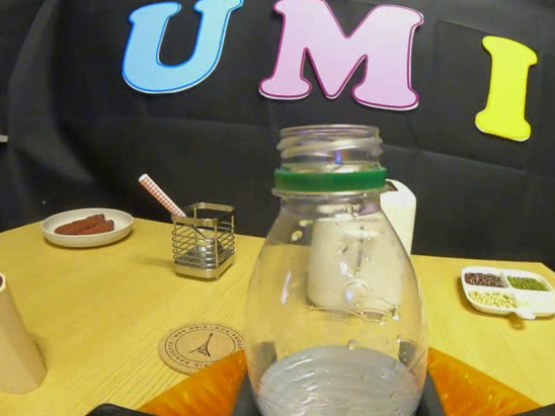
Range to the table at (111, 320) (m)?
Approximately 0.33 meters.
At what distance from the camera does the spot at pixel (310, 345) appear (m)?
Approximately 0.09 meters.
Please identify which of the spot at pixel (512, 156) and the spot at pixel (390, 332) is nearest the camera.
The spot at pixel (390, 332).
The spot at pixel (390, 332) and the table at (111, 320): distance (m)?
Approximately 0.35 meters.
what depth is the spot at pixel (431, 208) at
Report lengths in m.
Approximately 0.67 meters.
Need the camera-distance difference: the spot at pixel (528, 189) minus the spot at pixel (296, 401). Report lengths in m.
Approximately 0.53 meters.
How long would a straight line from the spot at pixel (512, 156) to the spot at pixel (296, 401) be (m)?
Approximately 0.77 meters.
